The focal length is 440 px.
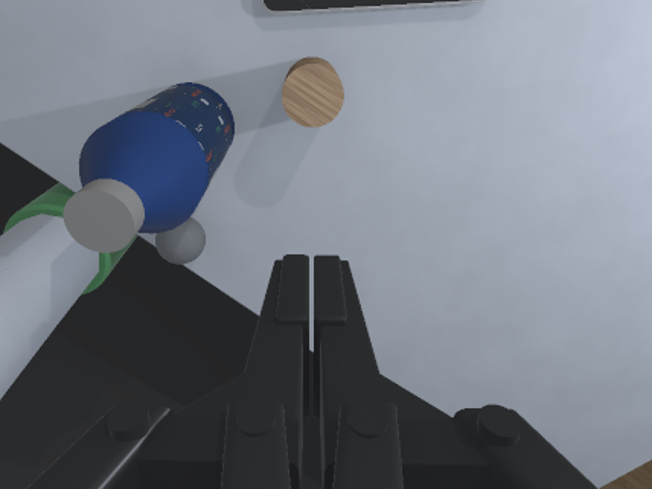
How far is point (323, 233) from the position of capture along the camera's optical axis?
0.380m

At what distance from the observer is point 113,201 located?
6.91 inches

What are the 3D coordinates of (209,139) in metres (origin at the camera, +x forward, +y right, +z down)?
(0.253, -0.070, -0.063)

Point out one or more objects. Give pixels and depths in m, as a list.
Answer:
- ball [182, 242]: 0.336 m
- cylinder [313, 92]: 0.278 m
- bottle [150, 166]: 0.200 m

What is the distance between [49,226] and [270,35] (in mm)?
223

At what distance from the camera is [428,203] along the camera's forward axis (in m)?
0.371

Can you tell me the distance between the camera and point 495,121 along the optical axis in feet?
1.112

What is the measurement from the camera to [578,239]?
39.4cm

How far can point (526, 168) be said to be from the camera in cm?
35.9

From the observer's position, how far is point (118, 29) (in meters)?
0.293

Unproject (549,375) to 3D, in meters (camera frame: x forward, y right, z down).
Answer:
(0.471, 0.225, 0.131)

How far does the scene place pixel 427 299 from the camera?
0.419 metres
